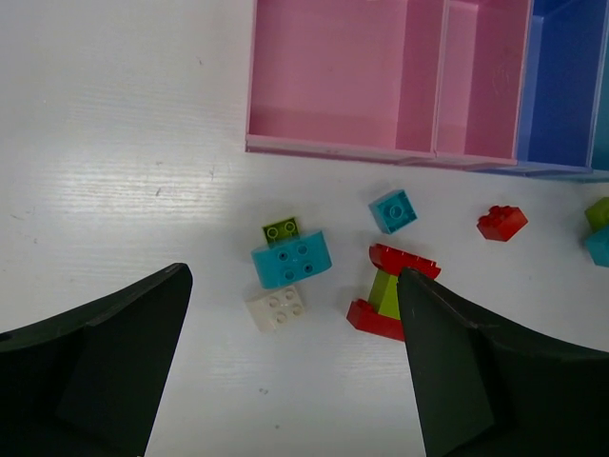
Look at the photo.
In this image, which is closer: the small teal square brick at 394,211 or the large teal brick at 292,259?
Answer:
The large teal brick.
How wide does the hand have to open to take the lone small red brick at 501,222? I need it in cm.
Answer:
4.3 cm.
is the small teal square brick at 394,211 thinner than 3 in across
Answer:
Yes.
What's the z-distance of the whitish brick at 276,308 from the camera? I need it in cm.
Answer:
33.7 cm.
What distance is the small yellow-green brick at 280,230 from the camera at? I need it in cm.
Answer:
33.7 cm.
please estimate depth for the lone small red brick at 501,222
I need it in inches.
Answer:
14.1 in.
